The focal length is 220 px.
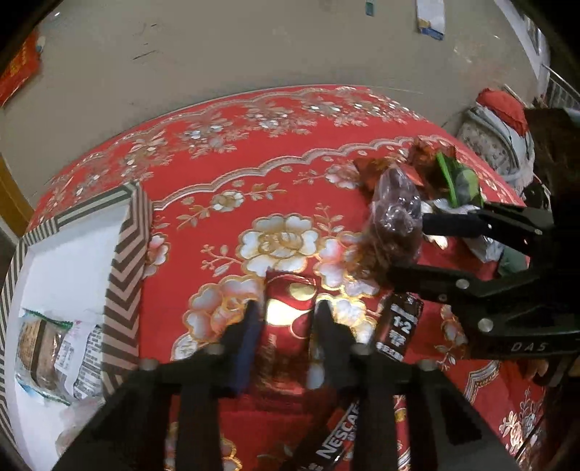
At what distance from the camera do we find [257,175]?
206 millimetres

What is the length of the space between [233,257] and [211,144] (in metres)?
0.179

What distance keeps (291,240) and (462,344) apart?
148 mm

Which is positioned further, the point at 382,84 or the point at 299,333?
the point at 382,84

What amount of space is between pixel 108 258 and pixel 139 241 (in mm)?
45

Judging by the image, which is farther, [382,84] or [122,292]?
[382,84]

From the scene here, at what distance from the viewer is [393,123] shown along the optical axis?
0.307 meters

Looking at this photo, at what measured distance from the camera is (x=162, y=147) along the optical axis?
0.257 m

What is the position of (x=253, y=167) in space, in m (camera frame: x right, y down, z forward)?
(-0.034, -0.082, 0.213)

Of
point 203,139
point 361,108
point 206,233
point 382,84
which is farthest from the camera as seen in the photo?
point 382,84

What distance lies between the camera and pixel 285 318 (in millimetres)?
114

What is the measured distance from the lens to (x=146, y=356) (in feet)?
0.348

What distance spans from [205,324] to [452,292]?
0.137 meters

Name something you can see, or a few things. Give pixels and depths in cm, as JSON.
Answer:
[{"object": "red packet", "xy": [286, 308], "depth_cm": 11.8}]

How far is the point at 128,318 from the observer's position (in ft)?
0.340

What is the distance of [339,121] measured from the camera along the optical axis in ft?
0.948

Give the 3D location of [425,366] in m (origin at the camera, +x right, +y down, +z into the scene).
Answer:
(0.051, 0.043, 0.062)

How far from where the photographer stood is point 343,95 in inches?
15.58
